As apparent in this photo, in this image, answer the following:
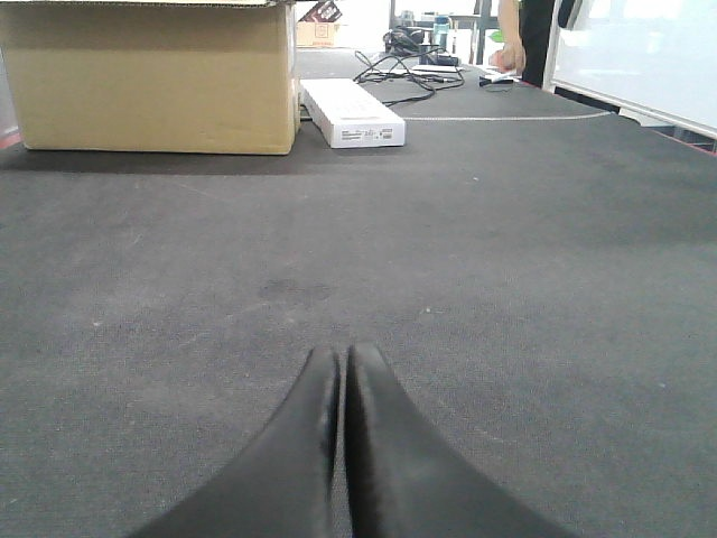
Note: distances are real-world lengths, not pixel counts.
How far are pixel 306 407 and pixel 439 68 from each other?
2.26m

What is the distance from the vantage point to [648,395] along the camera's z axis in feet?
1.28

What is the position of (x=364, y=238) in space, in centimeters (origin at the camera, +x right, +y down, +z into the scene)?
(2.0, -0.8, 64.2)

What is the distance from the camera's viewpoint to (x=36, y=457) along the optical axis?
1.080 ft

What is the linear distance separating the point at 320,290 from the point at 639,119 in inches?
43.34

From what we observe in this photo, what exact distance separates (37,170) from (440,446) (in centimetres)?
93.6

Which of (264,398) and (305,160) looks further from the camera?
(305,160)

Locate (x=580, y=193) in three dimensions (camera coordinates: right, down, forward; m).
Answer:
(0.335, -0.074, 0.802)

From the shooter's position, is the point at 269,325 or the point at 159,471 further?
the point at 269,325

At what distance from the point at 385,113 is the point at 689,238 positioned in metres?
0.60

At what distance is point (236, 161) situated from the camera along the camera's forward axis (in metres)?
0.93

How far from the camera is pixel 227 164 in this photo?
0.93 m

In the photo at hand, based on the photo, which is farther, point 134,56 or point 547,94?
point 547,94

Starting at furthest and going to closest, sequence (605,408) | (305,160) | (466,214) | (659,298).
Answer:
(305,160) > (466,214) > (659,298) > (605,408)

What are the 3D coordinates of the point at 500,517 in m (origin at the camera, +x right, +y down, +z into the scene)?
(0.017, 0.030, 0.062)

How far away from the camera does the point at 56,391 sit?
1.260 feet

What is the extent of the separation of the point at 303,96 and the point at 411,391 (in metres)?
1.10

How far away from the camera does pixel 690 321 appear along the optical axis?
1.574 feet

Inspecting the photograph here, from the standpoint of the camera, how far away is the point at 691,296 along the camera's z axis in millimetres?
522

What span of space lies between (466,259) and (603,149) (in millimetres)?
599

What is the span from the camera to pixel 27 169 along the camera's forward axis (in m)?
0.87

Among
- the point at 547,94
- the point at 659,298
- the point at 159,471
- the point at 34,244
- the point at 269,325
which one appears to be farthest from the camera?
the point at 547,94

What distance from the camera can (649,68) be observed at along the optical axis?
1261 mm
